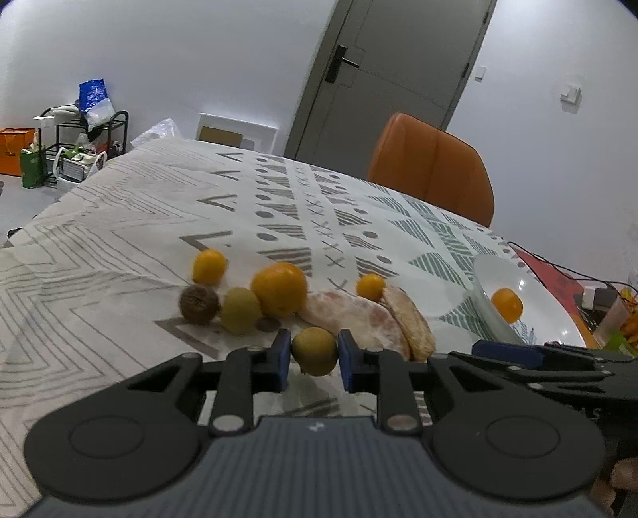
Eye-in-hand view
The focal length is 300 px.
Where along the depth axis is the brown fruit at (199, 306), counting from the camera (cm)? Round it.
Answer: approximately 17cm
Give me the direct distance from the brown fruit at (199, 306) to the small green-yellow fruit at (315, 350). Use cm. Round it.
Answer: approximately 8cm
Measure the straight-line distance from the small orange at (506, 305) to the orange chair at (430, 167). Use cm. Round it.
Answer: approximately 64cm
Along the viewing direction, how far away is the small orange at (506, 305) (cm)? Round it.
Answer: approximately 26cm
